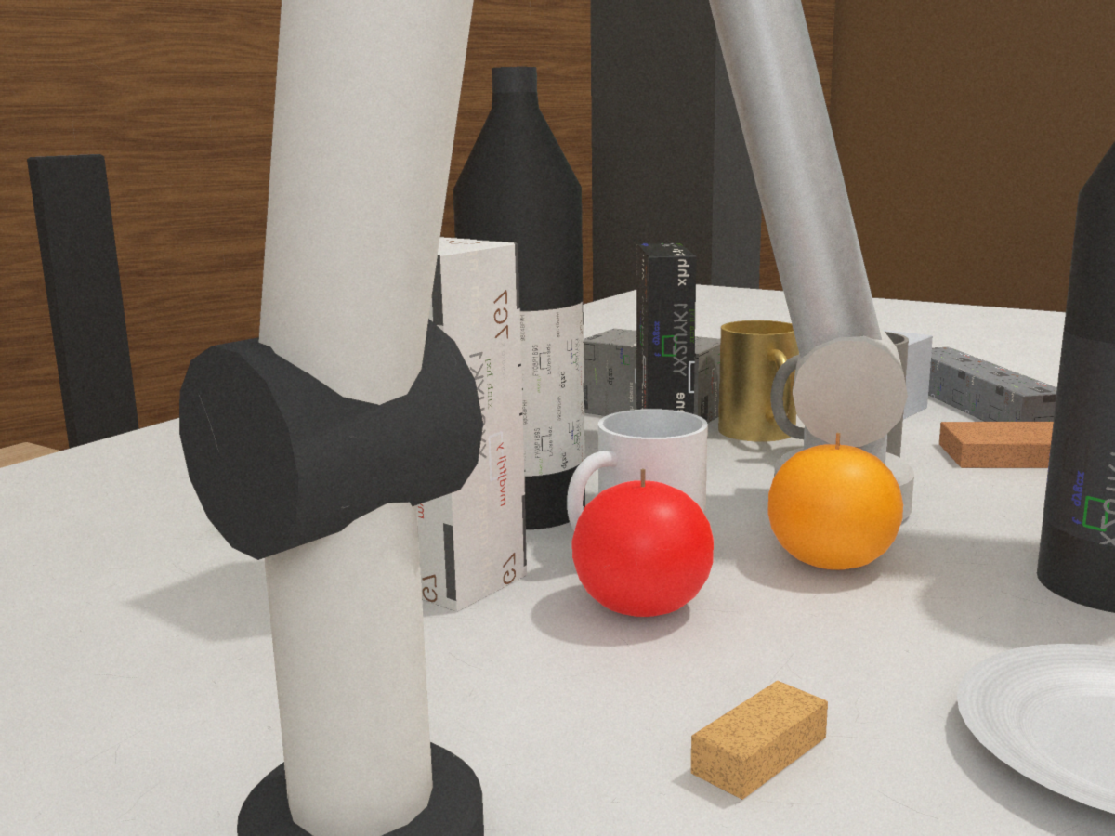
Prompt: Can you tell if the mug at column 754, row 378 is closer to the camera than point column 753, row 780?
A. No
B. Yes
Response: A

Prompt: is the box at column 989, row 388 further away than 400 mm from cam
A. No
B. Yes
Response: B

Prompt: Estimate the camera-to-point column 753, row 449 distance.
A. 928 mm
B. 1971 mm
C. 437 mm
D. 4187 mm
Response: A

